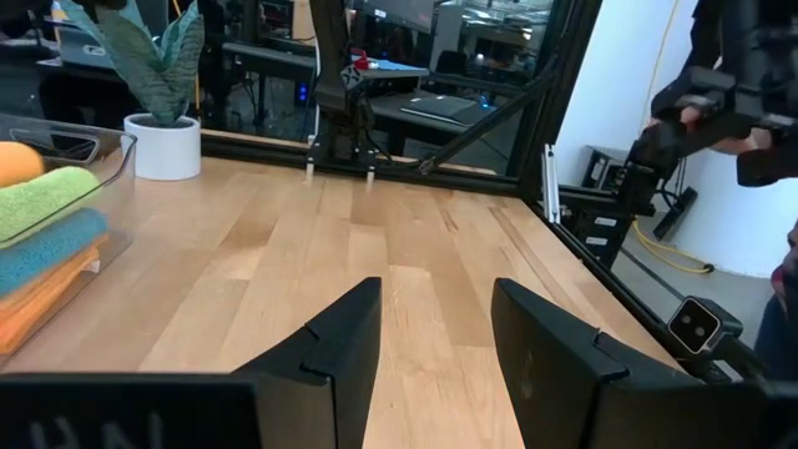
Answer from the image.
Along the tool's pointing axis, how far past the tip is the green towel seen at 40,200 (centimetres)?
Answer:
17.3
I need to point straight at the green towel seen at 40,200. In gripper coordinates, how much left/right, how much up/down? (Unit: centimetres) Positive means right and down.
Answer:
[-26.5, 2.2]
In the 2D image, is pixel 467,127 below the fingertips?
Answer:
no
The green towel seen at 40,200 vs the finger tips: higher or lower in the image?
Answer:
higher
